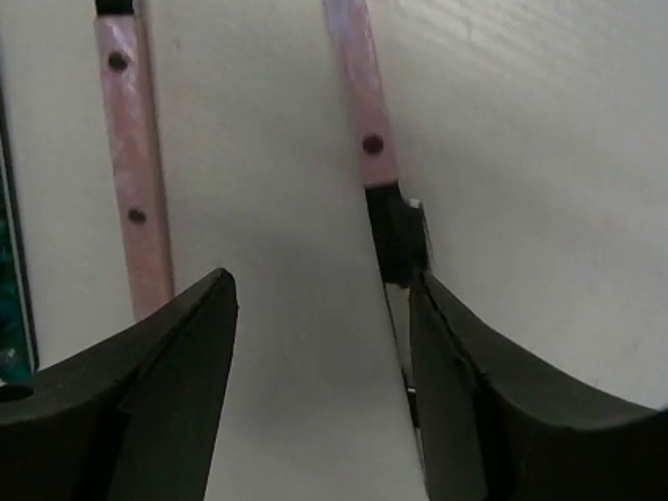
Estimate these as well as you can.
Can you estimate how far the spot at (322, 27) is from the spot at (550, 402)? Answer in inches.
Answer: Somewhere around 5.3 in.
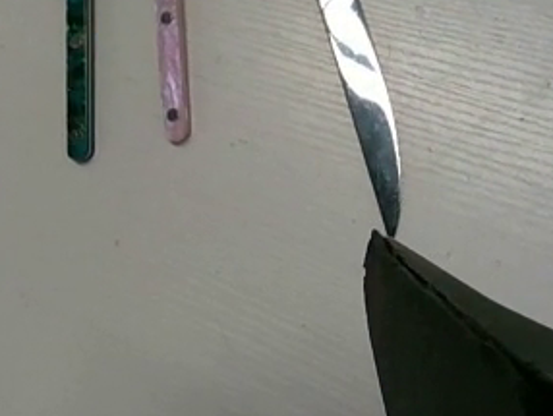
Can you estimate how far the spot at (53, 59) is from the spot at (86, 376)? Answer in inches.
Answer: Somewhere around 6.2 in.
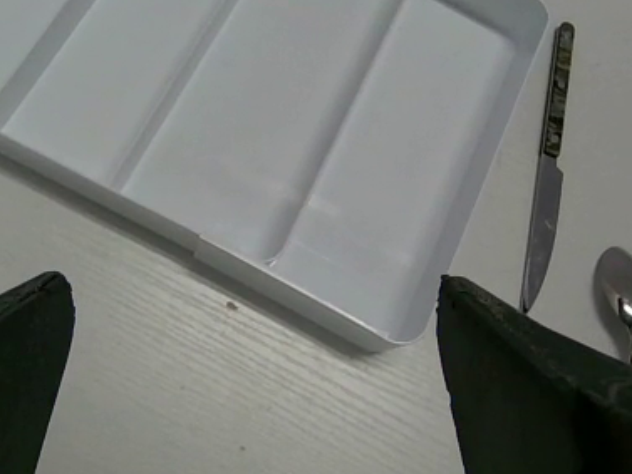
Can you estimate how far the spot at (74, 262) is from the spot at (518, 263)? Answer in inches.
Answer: Somewhere around 11.0 in.
